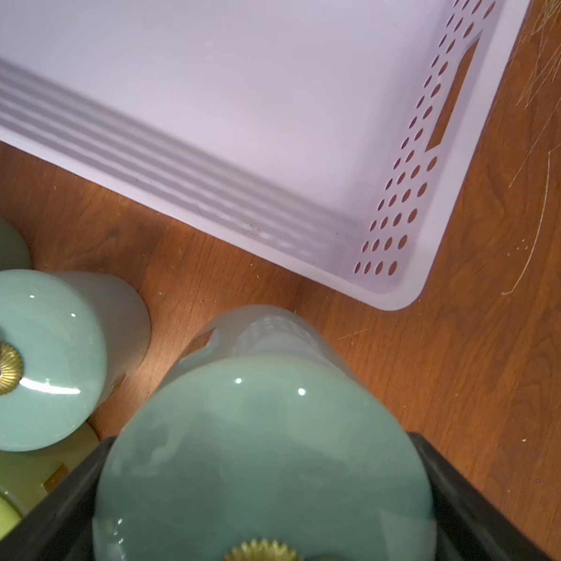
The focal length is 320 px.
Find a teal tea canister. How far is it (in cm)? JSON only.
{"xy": [260, 462], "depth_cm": 6.1}
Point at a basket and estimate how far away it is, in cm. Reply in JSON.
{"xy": [269, 119], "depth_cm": 23.4}
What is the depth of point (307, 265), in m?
0.156
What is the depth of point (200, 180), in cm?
23.1
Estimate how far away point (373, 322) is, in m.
0.243
